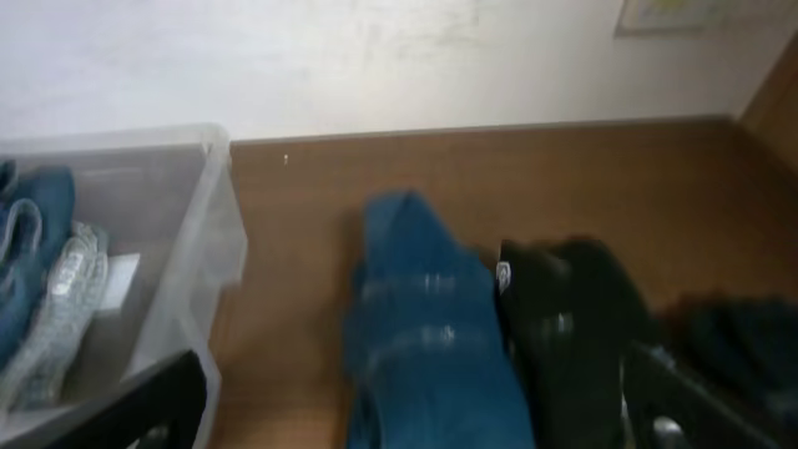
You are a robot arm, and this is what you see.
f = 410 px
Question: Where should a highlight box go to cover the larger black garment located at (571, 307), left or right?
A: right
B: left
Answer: A

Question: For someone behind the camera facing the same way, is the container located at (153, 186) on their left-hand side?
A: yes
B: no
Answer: A

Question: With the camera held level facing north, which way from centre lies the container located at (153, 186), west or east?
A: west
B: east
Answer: A

